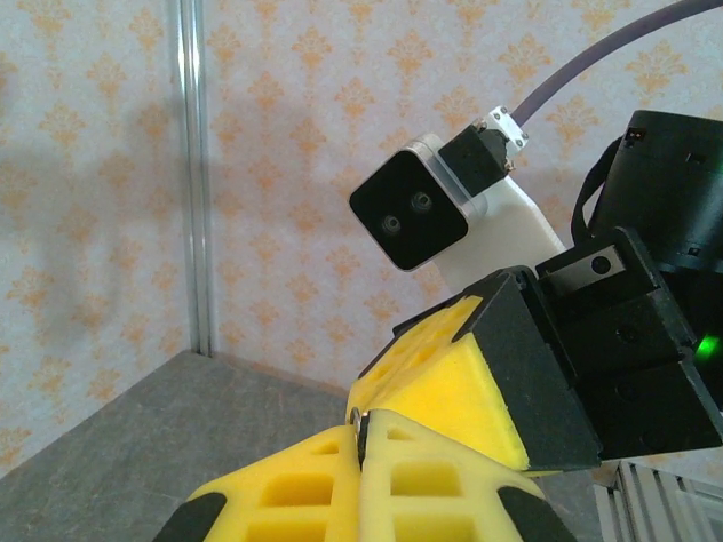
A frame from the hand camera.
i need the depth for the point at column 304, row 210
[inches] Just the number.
28.0

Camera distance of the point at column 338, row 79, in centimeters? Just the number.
62.7

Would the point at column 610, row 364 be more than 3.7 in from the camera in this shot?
yes

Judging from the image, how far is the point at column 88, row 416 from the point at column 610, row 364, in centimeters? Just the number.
72.2

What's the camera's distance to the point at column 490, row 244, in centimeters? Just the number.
18.4

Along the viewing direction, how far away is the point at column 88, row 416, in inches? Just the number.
25.6

